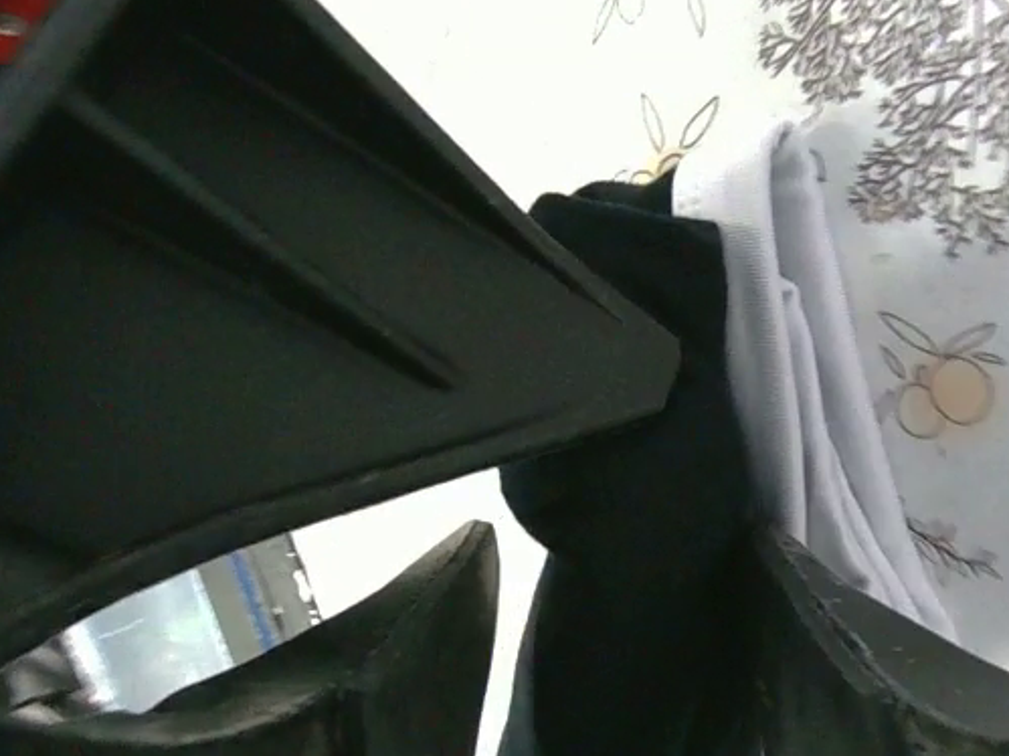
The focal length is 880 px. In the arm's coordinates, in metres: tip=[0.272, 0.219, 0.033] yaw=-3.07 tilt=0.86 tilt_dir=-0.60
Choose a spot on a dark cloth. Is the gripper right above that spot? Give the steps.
Dark cloth: pixel (629, 738)
Spot straight below the gripper: (618, 537)
Gap right in the picture ≈ 0.022 m
Gap up in the picture ≈ -0.016 m
Picture right, in the arm's axes = (cos(yaw), sin(yaw)) = (cos(-3.07), sin(-3.07)) = (-0.997, -0.072)
Picture up, in the arm's axes = (-sin(yaw), cos(yaw)) = (0.072, -0.997)
Move = gap right * picture right + gap up * picture up = 0.022 * (-0.997, -0.072) + (-0.016) * (0.072, -0.997) = (-0.023, 0.014) m
Goal = tip + move = (0.272, 0.219) + (-0.023, 0.014) = (0.249, 0.233) m
Distance to move = sqrt((-0.023)^2 + 0.014^2) = 0.027 m
Lined up (within 0.02 m)? 0.027 >= 0.02, so no
